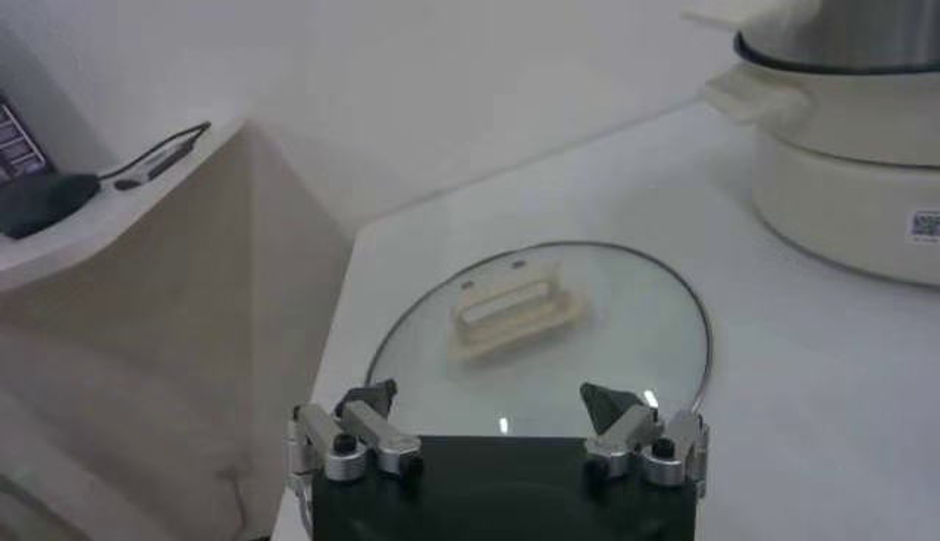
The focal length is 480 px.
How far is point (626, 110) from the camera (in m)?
0.657
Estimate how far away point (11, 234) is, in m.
0.427
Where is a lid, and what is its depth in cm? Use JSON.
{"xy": [566, 315], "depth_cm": 36.3}
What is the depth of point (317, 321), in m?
0.820
